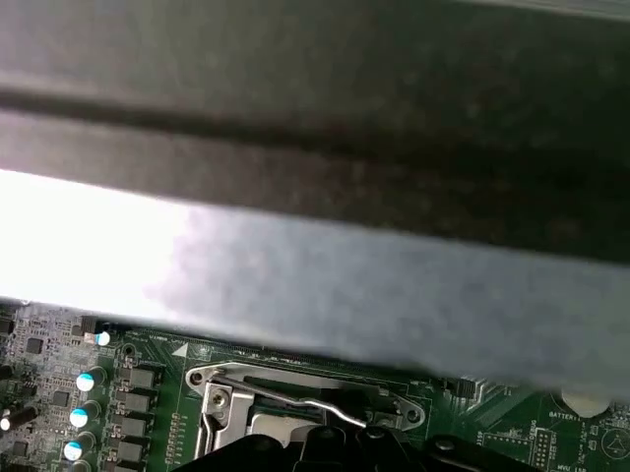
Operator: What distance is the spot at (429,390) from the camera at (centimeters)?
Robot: 16.4 cm
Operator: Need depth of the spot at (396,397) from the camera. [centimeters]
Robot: 16.3 cm
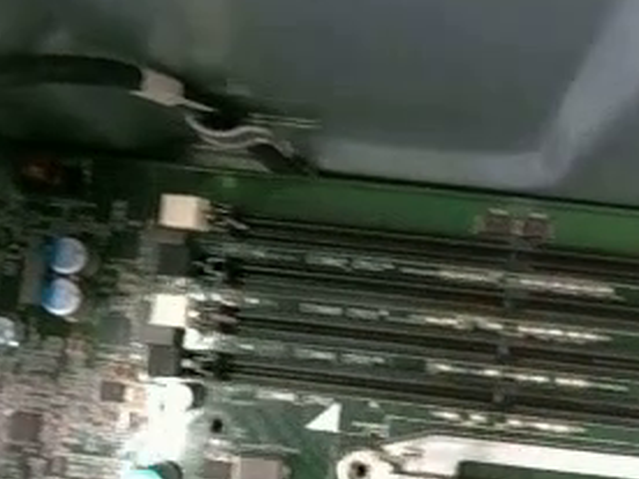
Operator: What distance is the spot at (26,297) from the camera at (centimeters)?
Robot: 20.6 cm
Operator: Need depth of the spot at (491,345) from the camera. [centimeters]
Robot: 19.4 cm
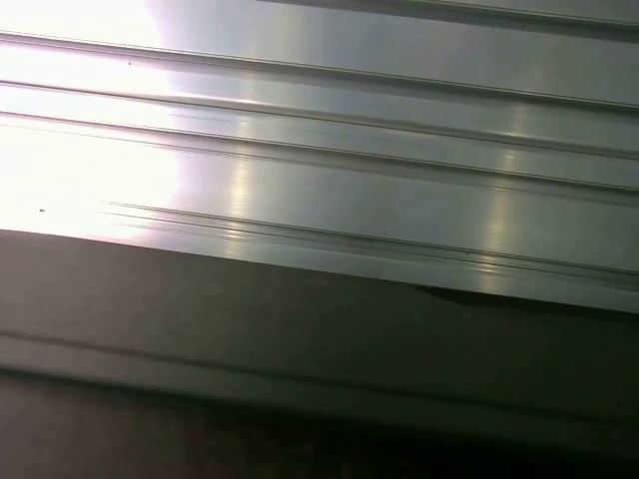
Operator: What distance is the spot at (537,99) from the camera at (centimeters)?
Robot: 19.2 cm
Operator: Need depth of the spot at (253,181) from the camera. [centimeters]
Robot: 20.5 cm
